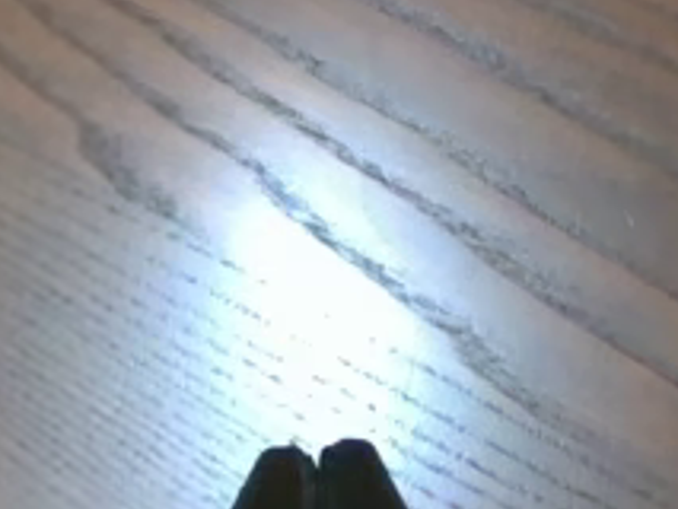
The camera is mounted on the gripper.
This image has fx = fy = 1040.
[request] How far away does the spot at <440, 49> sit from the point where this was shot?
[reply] I'd say 18.1 cm.
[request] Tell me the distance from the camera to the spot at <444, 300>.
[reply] Its depth is about 19.7 cm.
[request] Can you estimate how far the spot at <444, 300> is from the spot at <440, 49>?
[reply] Somewhere around 4.7 cm.
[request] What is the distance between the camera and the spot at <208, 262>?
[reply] 21.7 cm.
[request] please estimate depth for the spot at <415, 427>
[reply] Close to 20.9 cm.
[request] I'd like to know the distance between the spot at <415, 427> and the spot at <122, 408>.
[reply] Close to 7.2 cm.
